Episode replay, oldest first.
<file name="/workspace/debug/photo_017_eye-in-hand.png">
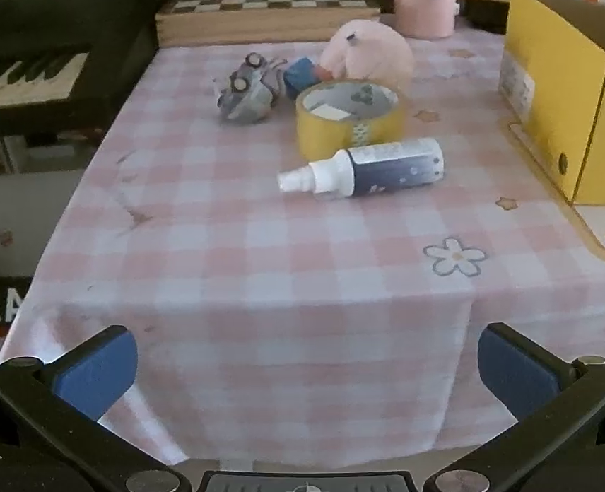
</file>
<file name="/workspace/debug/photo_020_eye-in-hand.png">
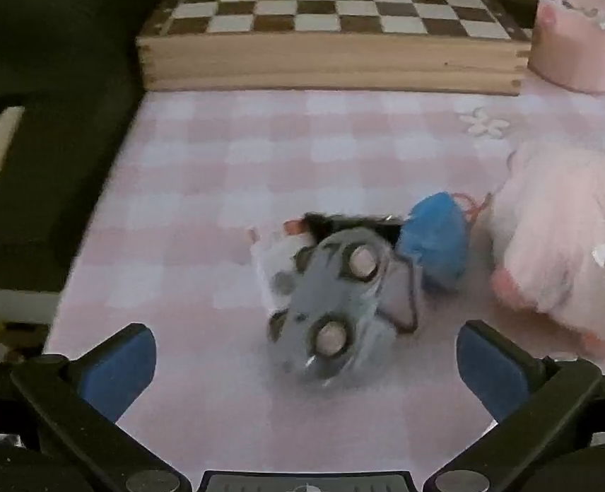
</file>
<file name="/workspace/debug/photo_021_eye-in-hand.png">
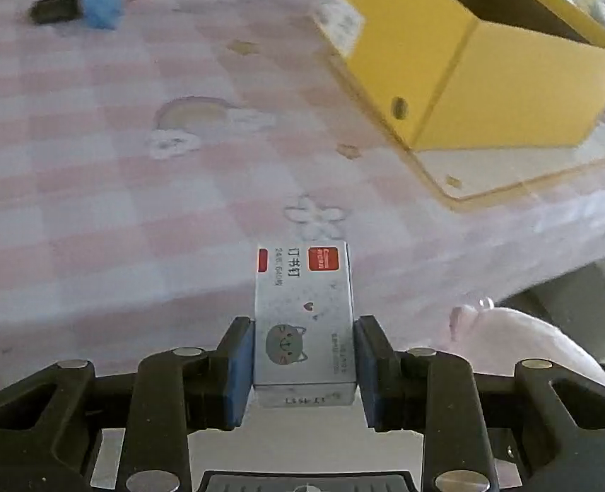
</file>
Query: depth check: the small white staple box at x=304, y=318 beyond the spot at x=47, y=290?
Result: no
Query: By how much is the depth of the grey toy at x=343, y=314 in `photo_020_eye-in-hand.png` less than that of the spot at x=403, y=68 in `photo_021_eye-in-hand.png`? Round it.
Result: 0.20 m
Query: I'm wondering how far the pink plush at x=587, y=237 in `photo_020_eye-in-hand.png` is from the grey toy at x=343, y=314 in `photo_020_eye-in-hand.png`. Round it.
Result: 0.09 m
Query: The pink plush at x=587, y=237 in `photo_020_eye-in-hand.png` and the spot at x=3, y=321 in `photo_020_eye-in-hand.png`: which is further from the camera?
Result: the spot at x=3, y=321 in `photo_020_eye-in-hand.png`
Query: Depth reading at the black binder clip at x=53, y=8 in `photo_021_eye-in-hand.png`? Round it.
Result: 0.37 m
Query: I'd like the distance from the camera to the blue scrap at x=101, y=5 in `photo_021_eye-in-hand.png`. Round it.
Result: 0.38 m
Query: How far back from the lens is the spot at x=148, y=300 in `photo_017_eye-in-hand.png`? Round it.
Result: 0.30 m
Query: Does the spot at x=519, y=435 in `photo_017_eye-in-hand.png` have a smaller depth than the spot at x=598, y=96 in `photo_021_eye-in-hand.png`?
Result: yes
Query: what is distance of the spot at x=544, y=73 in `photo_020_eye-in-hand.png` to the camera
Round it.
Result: 0.39 m
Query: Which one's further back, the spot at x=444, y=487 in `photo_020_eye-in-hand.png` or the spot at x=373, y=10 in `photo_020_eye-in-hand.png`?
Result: the spot at x=373, y=10 in `photo_020_eye-in-hand.png`
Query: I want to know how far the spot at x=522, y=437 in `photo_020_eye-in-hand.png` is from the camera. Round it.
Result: 0.07 m
